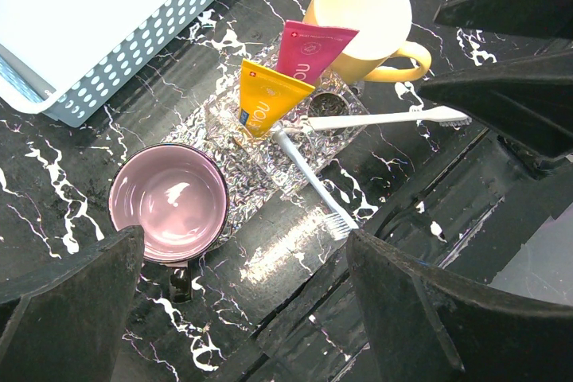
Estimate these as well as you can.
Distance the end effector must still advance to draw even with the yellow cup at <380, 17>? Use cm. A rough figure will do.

About 20 centimetres along the axis.

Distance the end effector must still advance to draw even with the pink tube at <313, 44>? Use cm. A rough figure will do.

About 14 centimetres along the axis.

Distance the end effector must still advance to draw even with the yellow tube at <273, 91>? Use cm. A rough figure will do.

About 11 centimetres along the axis.

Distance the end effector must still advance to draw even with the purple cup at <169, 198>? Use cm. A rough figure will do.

About 12 centimetres along the axis.

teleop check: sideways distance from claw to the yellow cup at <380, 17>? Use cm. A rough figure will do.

Estimate: 11 centimetres to the right.

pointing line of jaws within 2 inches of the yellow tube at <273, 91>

yes

